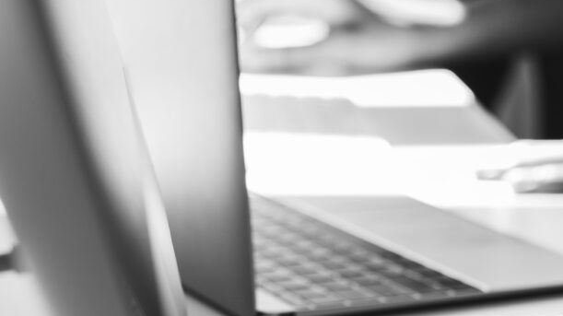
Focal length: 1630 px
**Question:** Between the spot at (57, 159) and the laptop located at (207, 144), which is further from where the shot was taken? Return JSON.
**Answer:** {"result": "laptop located at (207, 144)"}

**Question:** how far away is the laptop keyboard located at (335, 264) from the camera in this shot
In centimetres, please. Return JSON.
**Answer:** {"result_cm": 85.7}

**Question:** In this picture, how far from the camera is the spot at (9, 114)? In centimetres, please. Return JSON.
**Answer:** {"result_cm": 42.1}

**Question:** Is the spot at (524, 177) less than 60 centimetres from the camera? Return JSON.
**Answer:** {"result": false}

